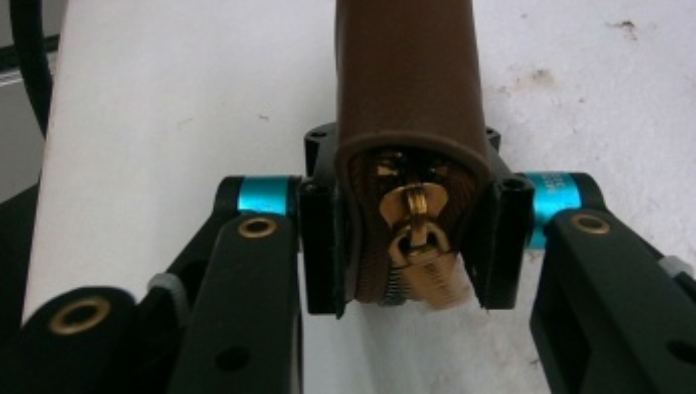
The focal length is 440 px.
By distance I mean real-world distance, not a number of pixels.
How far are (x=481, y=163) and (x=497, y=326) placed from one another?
0.213ft

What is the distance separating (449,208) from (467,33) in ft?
0.131

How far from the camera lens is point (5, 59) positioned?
129.4cm

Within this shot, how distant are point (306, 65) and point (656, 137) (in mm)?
144

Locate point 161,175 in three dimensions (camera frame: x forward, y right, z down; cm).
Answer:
(17.7, -7.4, -0.9)

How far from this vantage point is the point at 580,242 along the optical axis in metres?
0.071

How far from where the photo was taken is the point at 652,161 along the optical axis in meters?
0.149

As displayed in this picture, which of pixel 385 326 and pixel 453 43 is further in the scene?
pixel 385 326

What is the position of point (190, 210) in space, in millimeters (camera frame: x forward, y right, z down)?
(166, -59, 5)

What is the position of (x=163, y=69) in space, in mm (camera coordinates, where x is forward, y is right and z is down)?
(210, -88, -61)

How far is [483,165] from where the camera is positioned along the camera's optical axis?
0.282 feet

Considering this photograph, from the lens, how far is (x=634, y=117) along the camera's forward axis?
160mm

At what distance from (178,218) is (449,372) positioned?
109 mm

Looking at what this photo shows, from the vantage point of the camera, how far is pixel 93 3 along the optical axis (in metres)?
0.248

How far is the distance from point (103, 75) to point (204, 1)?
6.6cm

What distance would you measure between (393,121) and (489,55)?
12.4 cm

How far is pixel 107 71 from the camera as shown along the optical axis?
0.215m

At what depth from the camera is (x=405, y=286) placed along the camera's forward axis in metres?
0.102

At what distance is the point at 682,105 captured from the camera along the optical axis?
0.159 m

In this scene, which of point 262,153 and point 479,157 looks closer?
point 479,157

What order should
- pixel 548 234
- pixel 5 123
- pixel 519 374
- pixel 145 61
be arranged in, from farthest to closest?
pixel 5 123
pixel 145 61
pixel 519 374
pixel 548 234

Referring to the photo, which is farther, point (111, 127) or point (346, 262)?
point (111, 127)

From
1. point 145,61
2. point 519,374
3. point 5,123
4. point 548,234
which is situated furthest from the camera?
point 5,123
